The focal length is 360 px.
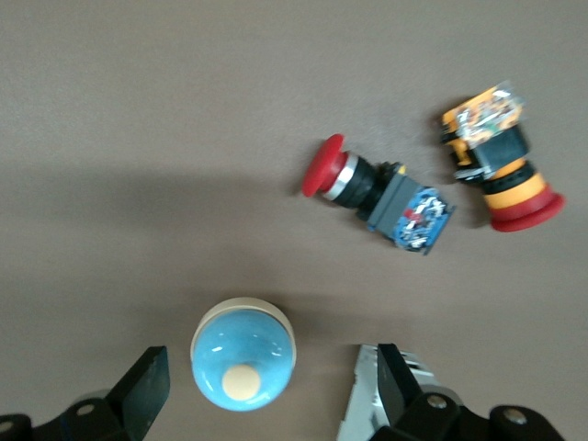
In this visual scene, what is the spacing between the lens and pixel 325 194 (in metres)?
0.192

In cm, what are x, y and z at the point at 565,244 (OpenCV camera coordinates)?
(17.3, 1.5, 22.6)

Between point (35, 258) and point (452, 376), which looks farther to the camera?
point (452, 376)

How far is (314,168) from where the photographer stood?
18.8 cm

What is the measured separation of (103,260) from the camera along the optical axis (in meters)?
0.215

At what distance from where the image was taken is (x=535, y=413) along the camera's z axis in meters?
0.096

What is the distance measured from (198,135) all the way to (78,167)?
7.3 cm

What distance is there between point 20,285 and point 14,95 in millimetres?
112

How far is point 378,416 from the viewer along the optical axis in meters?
0.186

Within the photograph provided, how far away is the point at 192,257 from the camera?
21.7 centimetres

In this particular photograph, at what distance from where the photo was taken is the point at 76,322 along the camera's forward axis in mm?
220

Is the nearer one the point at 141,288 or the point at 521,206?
the point at 521,206

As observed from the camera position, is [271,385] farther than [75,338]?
No

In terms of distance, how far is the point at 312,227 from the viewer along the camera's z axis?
21.7cm

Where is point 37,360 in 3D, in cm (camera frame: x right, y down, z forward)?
(-16.4, 8.8, 22.3)

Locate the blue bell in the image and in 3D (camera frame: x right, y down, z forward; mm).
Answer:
[244,364], at (-27, 76, 189)

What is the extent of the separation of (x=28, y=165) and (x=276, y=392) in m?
0.193

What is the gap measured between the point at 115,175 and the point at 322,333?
160 mm
